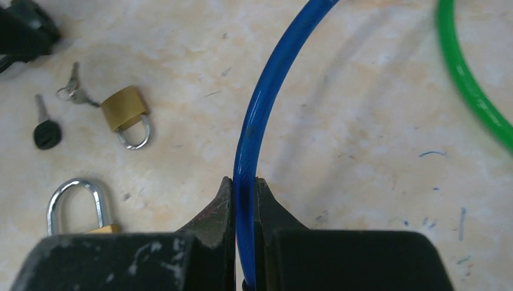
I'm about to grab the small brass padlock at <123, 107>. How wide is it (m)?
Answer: Approx. 0.038 m.
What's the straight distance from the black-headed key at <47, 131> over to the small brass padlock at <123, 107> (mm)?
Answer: Approx. 86 mm.
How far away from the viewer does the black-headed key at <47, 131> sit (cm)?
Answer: Approx. 25.2 cm.
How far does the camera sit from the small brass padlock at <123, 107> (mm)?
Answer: Approx. 238 mm.
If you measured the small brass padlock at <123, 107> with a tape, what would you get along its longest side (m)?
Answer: Approx. 0.056 m.
